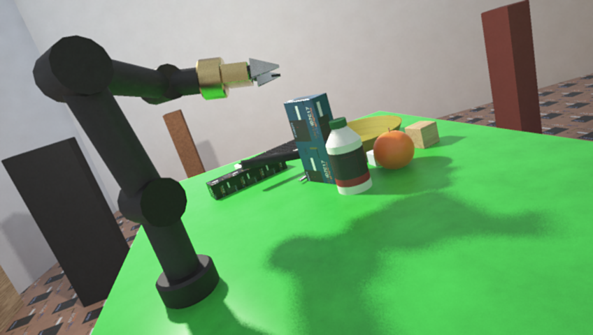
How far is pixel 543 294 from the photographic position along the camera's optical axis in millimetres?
311

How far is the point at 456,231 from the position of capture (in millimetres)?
437

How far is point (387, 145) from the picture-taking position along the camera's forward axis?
2.133 feet

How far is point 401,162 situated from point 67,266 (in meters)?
2.126

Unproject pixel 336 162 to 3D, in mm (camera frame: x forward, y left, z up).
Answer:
(621, -70, 9)

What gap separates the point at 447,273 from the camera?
1.220ft

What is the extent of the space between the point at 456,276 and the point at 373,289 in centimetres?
8.5

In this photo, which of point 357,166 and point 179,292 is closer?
point 179,292

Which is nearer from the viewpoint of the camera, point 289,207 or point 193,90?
point 193,90

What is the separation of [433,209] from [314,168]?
0.283m

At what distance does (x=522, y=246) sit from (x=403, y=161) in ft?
0.969

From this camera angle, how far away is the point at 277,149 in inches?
41.57

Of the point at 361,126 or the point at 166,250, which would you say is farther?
the point at 361,126

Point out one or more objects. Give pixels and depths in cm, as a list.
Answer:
- bottle (347, 158): 61.1 cm
- cube (423, 134): 73.4 cm
- box (312, 135): 69.2 cm

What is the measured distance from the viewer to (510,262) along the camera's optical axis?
35.9 cm

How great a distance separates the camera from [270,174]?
885 millimetres

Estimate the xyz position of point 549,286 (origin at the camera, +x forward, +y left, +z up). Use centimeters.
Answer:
(31.7, -22.5, -10.6)

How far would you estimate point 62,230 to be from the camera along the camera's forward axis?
1.996 meters
